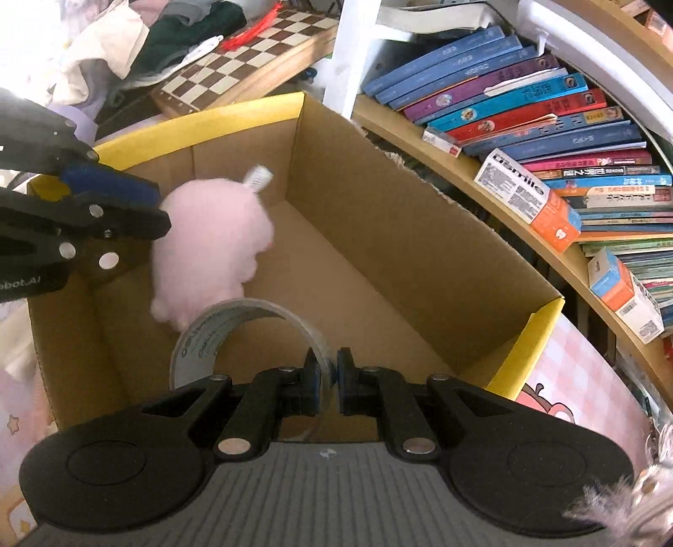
Farther one, the spot at pixel [139, 291] or the spot at pixel [324, 203]?
Answer: spot at pixel [324, 203]
distance camera the spot at pixel [513, 42]
Give it in cm. Number only.
Answer: 24.4
Please tell me the depth of the spot at pixel [349, 114] as seen from the camera. Give it in cm. Number only.
Answer: 39.3
Of the two, the spot at pixel [205, 107] and the spot at pixel [168, 195], which is closest to the camera?
Answer: spot at pixel [168, 195]
Along the viewing direction, how far away is the spot at pixel [474, 290] in cm? Number only.
Answer: 17.8
If you stretched a string from the spot at pixel [349, 114] straight to the spot at pixel [205, 107], how long would it be in cm? Number only.
Answer: 19.5
